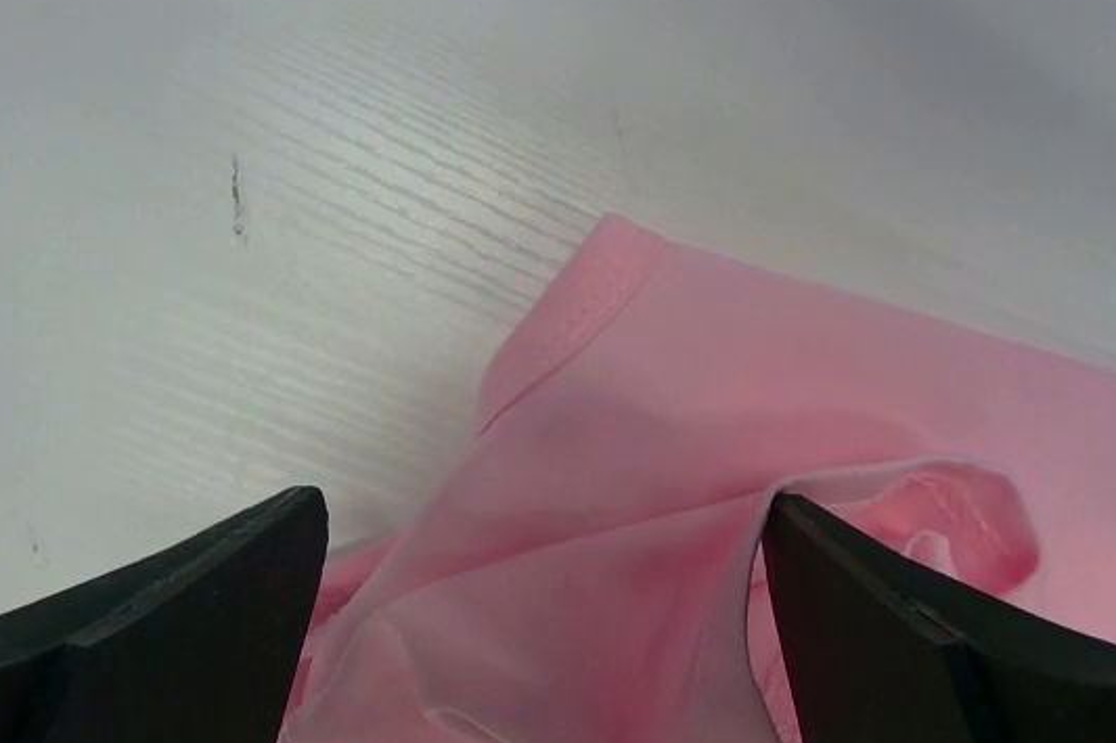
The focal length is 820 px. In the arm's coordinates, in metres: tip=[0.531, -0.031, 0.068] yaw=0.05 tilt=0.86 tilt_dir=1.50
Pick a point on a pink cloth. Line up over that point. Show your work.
Pink cloth: pixel (543, 712)
Going straight down, the gripper lands at: (530, 491)
Error right in the image ≈ 0.002 m
Error up in the image ≈ -0.043 m
Image right, in the arm's axes = (cos(yaw), sin(yaw)) = (cos(0.05), sin(0.05)) = (0.999, 0.050)
Image up, in the arm's axes = (-sin(yaw), cos(yaw)) = (-0.050, 0.999)
Move = error right * image right + error up * image up = 0.002 * (0.999, 0.050) + (-0.043) * (-0.050, 0.999) = (0.004, -0.043) m
Target = tip + move = (0.531, -0.031) + (0.004, -0.043) = (0.535, -0.074) m
Distance to move = sqrt(0.004^2 + (-0.043)^2) = 0.043 m
Lined up to begin with (within 0.02 m)? 0.043 >= 0.02, so no
